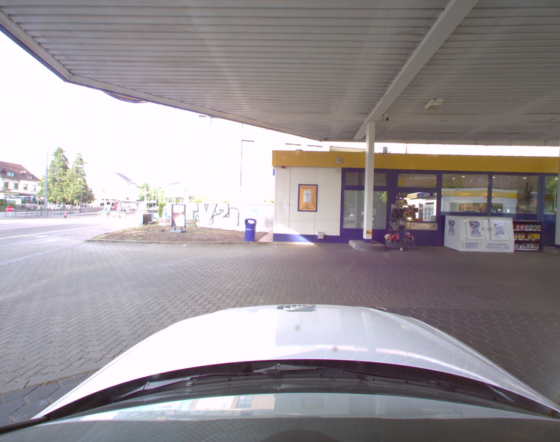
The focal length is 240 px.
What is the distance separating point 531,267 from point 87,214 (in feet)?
177

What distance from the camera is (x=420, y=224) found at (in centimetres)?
893

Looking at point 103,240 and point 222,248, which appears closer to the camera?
point 222,248

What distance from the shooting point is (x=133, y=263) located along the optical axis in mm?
7045

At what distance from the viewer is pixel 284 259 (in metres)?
6.94

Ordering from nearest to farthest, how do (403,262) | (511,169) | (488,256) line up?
(403,262) → (488,256) → (511,169)

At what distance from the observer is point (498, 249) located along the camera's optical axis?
7.83 metres

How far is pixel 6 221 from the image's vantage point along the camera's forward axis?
2358 cm

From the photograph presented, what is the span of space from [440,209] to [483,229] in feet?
4.84

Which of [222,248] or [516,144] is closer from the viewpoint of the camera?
[222,248]

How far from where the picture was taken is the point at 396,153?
8803 mm

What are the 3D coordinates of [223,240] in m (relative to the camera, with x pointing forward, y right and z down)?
(10.40, -2.38, 0.79)

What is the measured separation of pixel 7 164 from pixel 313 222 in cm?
10093

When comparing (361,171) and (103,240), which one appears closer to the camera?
(361,171)

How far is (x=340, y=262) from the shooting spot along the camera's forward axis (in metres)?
6.43

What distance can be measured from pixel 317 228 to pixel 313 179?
1.88 m

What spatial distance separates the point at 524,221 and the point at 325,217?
7.31m

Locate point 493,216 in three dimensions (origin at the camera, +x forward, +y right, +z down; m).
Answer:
(8.18, 7.71, -0.16)

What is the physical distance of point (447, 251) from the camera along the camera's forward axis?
7989 mm

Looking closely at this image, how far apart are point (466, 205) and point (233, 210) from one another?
14.1 meters

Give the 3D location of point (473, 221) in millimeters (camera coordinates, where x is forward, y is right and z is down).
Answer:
(7886, 6695, 6)

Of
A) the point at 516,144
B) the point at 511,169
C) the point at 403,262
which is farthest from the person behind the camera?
the point at 516,144

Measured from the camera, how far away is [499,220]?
783 cm
